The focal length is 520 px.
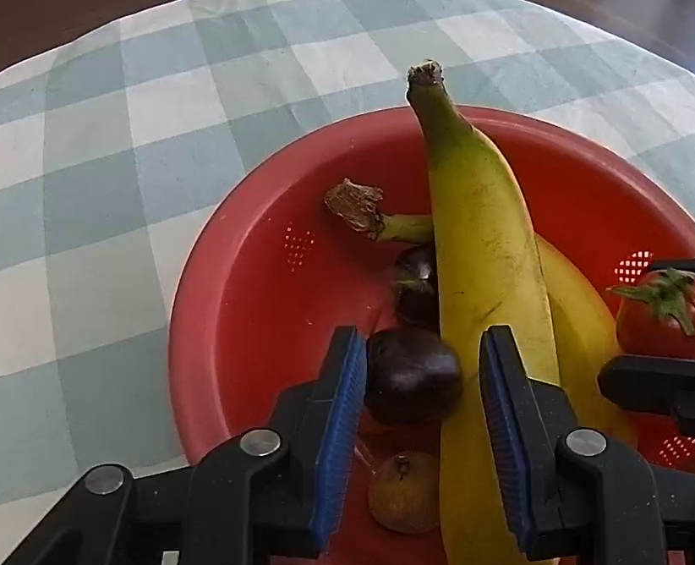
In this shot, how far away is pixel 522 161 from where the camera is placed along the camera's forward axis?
0.659 feet

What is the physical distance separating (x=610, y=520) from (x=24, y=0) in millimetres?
1725

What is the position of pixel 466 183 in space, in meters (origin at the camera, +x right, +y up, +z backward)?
(0.040, 0.033, -0.173)

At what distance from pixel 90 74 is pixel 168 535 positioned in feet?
0.998

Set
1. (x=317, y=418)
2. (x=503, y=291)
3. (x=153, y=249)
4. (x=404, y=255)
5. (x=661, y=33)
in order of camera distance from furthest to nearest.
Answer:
(x=661, y=33) → (x=153, y=249) → (x=404, y=255) → (x=503, y=291) → (x=317, y=418)

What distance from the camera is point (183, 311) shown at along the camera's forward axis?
14.8 cm

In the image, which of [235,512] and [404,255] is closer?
[235,512]

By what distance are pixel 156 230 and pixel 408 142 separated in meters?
0.122

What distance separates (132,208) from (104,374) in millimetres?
84

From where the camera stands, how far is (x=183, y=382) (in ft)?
0.450

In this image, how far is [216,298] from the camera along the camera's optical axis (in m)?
0.154

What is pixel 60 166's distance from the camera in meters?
0.247

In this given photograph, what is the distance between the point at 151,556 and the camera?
0.242 feet

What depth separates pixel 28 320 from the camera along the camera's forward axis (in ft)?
0.660

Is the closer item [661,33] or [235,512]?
[235,512]

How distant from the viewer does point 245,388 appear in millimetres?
154

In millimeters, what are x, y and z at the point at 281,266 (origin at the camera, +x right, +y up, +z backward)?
(-24, 5, -188)

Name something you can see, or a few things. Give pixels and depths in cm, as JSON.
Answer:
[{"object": "red bowl", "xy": [233, 310], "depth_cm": 16.0}, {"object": "table", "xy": [13, 218], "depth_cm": 22.8}]
